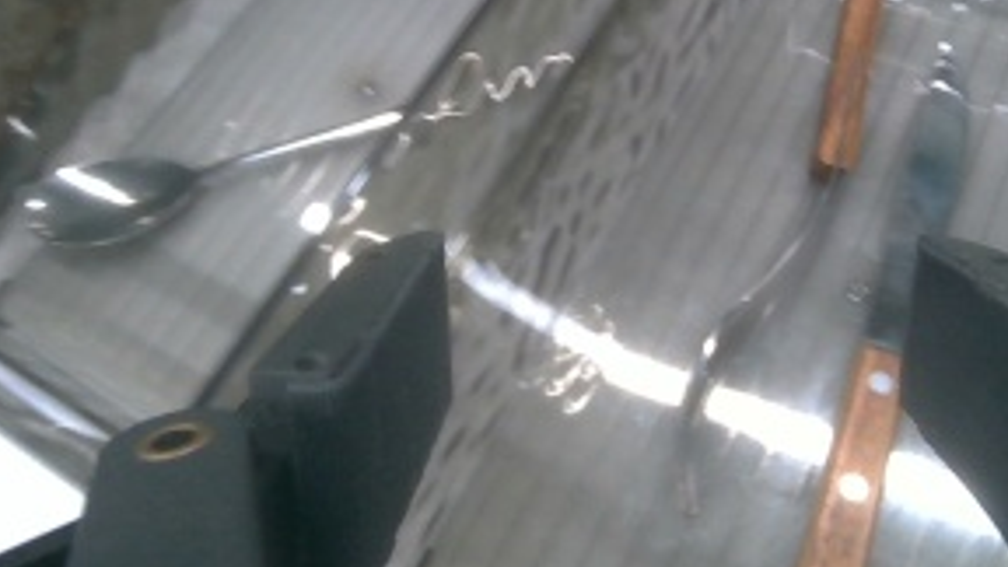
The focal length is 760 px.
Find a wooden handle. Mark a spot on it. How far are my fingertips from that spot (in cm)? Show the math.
Where the fingertips would meet: at (668, 275), depth ≈ 11.2 cm
Wooden handle: at (862, 425), depth ≈ 19.6 cm
Forward = object depth − fingertip depth = 19.6 − 11.2 = 8.4 cm
Right of the fingertips ≈ 5.7 cm
Down from the fingertips ≈ 4.4 cm
Total distance = √(forward² + right² + down²) = √(8.4² + 5.7² + 4.4²) = 11.1 cm
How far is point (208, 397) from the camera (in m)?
0.14
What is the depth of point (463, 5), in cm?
28.7
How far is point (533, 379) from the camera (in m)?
0.22
